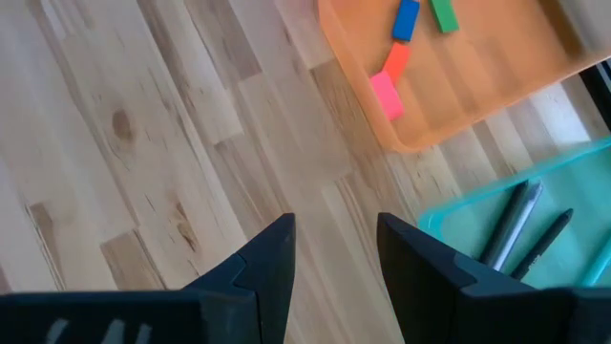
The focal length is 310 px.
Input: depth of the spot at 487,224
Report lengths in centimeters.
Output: 32.8
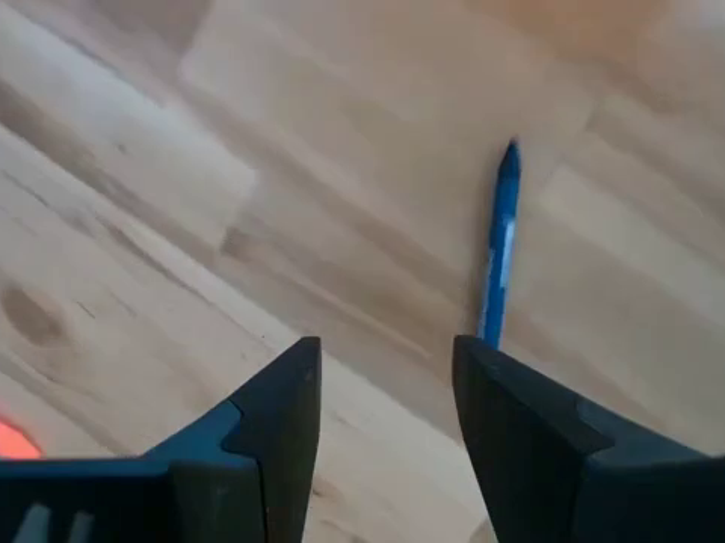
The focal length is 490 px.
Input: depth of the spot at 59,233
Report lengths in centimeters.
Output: 20.0
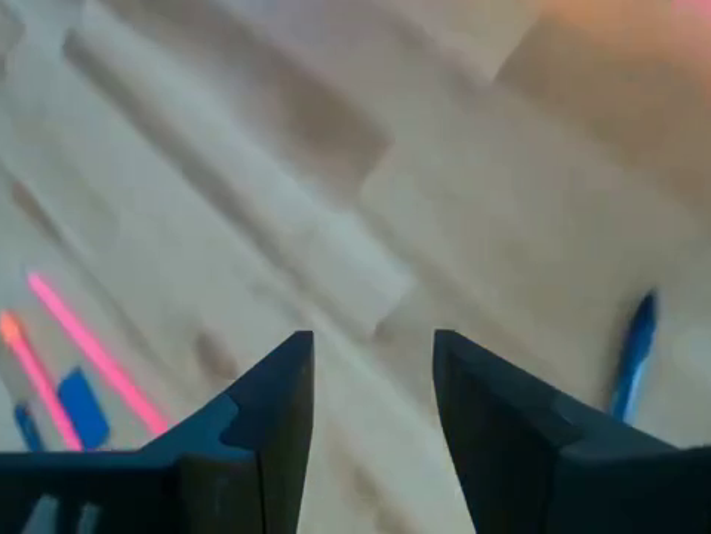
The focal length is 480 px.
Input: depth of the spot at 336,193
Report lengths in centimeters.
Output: 23.4
